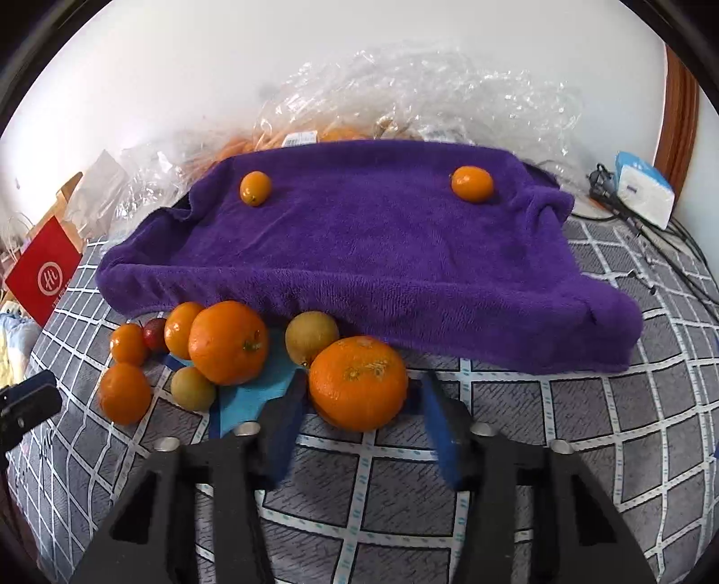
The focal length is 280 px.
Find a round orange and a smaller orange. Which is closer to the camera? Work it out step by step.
Round orange: pixel (358, 378), depth ~ 9.8 cm
Smaller orange: pixel (472, 183), depth ~ 19.5 cm
Depths: 9.8 < 19.5
Closer: round orange
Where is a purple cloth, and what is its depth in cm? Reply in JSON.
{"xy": [363, 234], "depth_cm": 19.2}
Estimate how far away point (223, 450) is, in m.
0.06
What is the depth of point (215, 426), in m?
0.12
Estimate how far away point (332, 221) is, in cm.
20.7
